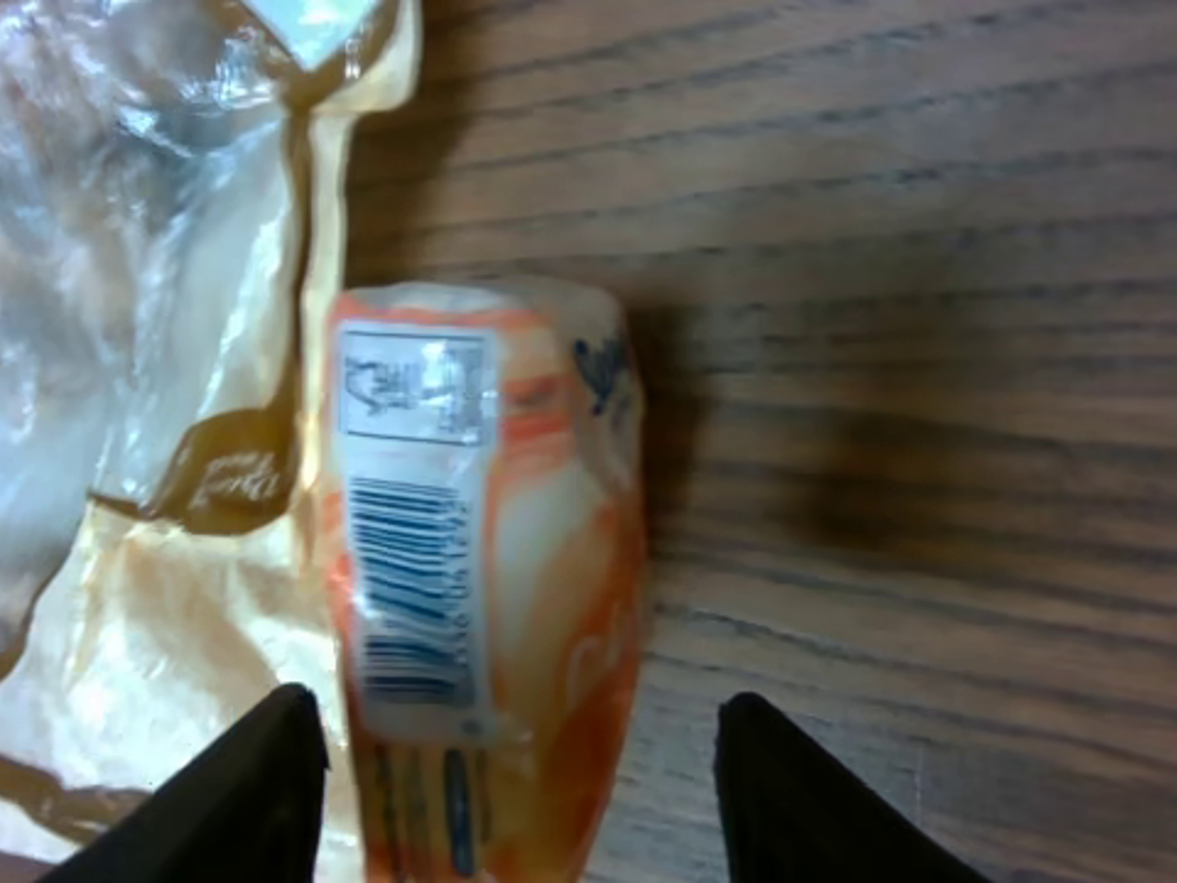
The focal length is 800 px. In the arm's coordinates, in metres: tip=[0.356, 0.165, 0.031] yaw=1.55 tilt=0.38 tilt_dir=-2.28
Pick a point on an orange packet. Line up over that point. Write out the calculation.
Orange packet: at (484, 565)
Where the gripper would land: (535, 730)
Error right in the image ≈ -0.002 m
Error up in the image ≈ 0.024 m
Image right, in the arm's axes = (cos(yaw), sin(yaw)) = (cos(1.55), sin(1.55)) = (0.021, 1.000)
Image up, in the arm's axes = (-sin(yaw), cos(yaw)) = (-1.000, 0.021)
Move = error right * image right + error up * image up = -0.002 * (0.021, 1.000) + 0.024 * (-1.000, 0.021) = (-0.024, -0.001) m
Target = tip + move = (0.356, 0.165) + (-0.024, -0.001) = (0.332, 0.164) m
Length of the move = sqrt((-0.024)^2 + (-0.001)^2) = 0.024 m
Already lined up (within 0.02 m)? 0.024 >= 0.02, so no
